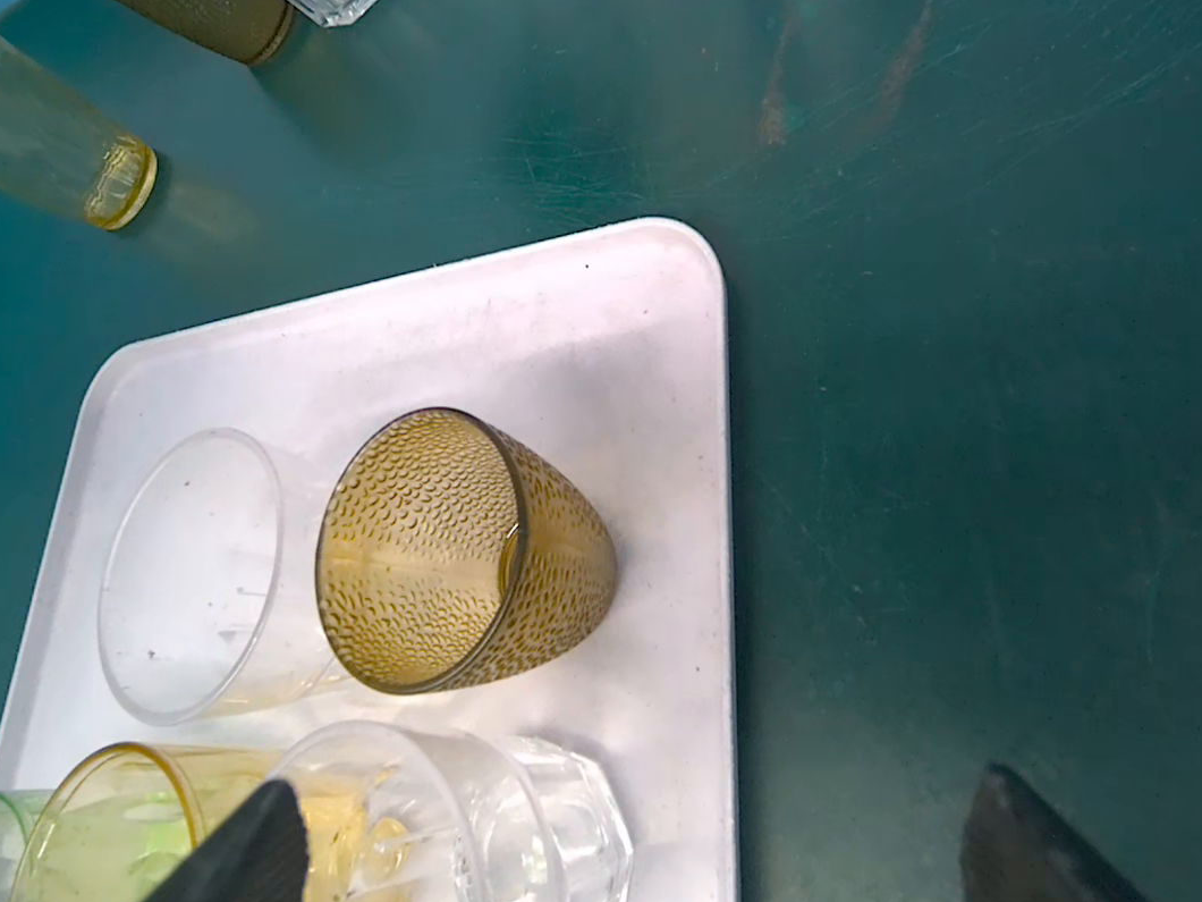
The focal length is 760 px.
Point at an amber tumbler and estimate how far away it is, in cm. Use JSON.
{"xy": [463, 550], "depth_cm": 27.5}
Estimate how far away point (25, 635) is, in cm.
39.7
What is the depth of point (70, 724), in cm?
37.7
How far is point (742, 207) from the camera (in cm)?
29.1
